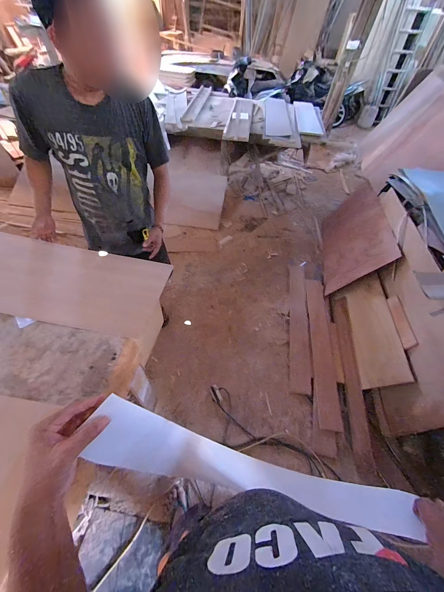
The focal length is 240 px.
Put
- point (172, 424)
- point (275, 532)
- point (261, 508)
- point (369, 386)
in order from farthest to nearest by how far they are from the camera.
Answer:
1. point (369, 386)
2. point (172, 424)
3. point (261, 508)
4. point (275, 532)

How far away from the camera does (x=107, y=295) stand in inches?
43.80

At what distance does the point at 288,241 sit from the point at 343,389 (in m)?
1.600

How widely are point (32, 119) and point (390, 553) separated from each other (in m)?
1.375

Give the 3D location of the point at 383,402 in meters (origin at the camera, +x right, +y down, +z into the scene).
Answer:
(1.027, 0.673, 1.503)

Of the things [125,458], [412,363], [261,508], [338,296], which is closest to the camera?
[261,508]

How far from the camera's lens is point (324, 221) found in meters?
2.611

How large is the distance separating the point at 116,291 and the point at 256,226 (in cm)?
184.7

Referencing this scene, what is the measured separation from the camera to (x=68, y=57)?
0.755m

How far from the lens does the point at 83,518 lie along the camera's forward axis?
1146 millimetres

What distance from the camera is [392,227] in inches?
71.76

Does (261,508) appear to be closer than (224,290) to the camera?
Yes

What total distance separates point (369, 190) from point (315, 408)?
6.738 ft

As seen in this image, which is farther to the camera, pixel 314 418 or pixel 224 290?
pixel 224 290

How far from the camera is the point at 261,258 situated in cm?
247.6

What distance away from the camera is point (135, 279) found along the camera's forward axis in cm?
113.2

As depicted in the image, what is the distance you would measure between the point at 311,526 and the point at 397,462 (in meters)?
1.468

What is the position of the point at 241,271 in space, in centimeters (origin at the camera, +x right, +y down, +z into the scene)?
(18.3, -22.7, 223.3)

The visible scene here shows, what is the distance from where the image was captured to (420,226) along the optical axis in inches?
63.54

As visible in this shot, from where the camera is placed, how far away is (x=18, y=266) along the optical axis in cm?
108.7

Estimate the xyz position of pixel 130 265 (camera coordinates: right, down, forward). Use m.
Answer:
(-0.439, -0.145, 1.140)

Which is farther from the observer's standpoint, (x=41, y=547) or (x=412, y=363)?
(x=412, y=363)

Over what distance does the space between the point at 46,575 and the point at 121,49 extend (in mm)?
1323
